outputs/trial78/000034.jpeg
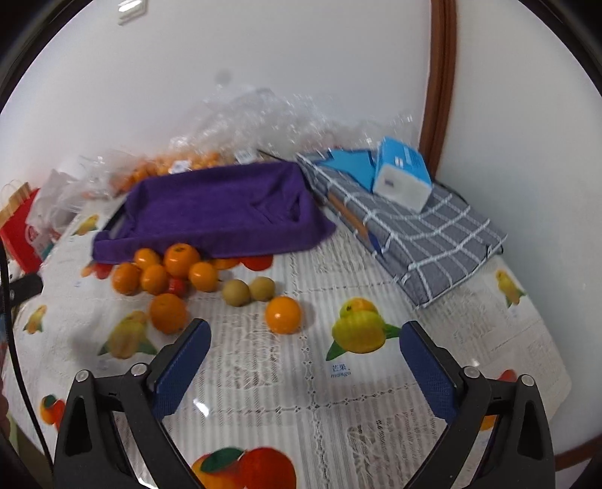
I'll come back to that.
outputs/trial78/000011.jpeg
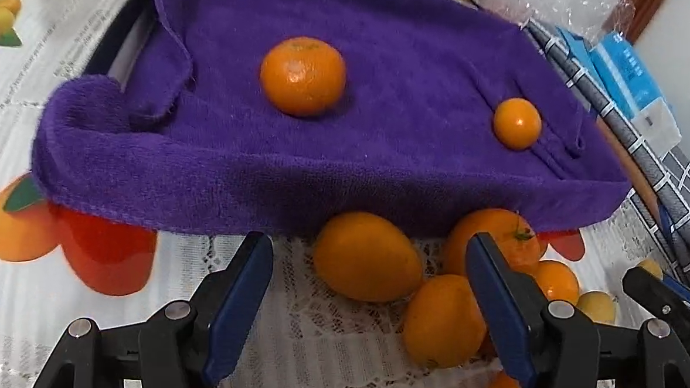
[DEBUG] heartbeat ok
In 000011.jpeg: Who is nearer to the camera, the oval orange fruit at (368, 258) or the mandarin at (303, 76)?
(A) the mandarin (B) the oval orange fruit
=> B
